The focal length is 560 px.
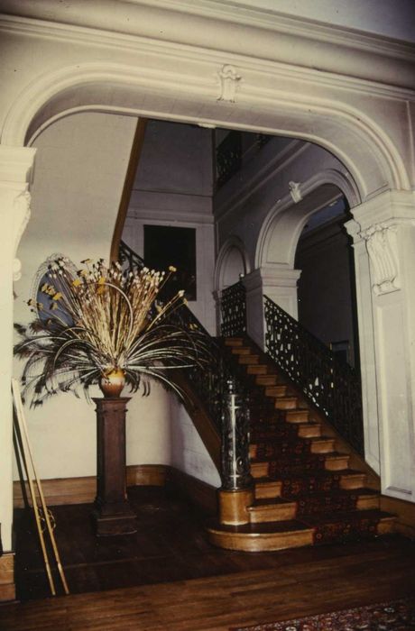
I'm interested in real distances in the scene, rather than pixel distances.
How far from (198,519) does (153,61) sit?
14.3 feet

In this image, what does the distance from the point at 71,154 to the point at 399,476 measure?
15.1 ft

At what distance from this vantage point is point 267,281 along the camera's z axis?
29.0 feet

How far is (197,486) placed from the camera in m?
6.41

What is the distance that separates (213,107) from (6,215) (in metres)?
2.07

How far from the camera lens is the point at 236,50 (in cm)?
450

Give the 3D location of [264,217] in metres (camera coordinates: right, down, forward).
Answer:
(0.89, -1.52, 8.76)

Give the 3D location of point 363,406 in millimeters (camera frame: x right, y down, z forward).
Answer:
(1550, 912, 5609)

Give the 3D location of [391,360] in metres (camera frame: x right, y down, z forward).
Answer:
(1.65, 0.40, 5.06)

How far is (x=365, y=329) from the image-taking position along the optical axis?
5469 mm

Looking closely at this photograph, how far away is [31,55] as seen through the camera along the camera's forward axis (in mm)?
3979

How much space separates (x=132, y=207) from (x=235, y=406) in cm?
719

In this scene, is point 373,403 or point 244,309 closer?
point 373,403

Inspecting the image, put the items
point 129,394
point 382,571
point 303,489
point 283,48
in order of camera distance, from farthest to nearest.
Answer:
1. point 129,394
2. point 303,489
3. point 283,48
4. point 382,571

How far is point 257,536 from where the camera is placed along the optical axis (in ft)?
15.0

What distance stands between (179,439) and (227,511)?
247 centimetres

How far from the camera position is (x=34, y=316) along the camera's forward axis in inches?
271

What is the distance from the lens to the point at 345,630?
2.99 meters

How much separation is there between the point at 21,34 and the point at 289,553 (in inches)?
172

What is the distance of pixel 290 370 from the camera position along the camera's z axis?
26.3 ft

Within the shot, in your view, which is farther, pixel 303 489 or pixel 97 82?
pixel 303 489

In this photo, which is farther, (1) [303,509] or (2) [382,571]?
(1) [303,509]

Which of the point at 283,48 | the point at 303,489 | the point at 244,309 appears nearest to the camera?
the point at 283,48
